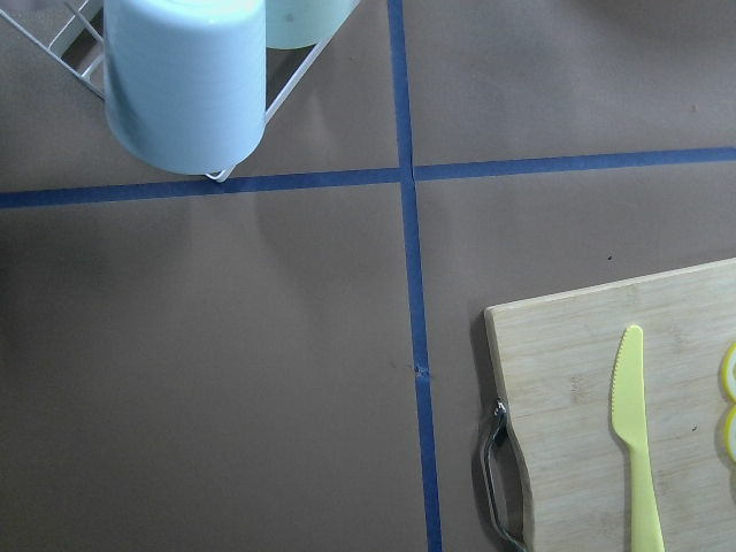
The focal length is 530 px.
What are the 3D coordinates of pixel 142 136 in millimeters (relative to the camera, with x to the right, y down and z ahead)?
(-101, -64, 238)

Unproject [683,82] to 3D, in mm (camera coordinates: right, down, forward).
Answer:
(220, -138, 372)

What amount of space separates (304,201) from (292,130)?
4.8 cm

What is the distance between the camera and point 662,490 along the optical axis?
36.1 cm

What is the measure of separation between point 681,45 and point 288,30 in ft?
0.934

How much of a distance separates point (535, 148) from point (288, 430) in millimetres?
252

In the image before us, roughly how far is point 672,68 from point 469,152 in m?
0.156

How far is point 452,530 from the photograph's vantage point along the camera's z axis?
0.362 m

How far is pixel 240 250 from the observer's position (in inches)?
13.81

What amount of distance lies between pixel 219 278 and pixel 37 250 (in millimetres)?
116

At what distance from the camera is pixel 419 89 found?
359mm

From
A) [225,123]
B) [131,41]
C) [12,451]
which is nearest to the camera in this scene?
[131,41]

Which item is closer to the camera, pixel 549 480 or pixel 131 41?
pixel 131 41

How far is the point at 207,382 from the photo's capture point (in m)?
0.349

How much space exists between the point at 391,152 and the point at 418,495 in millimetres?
231

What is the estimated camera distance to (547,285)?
36.5cm

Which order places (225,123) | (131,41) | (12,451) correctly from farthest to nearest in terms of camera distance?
1. (12,451)
2. (225,123)
3. (131,41)

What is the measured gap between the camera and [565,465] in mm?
355

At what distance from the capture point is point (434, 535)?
1.186 ft

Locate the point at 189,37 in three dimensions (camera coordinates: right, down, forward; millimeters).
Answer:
(-66, -89, 197)

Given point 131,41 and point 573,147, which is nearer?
point 131,41

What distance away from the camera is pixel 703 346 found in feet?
1.182

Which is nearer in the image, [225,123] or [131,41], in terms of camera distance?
[131,41]
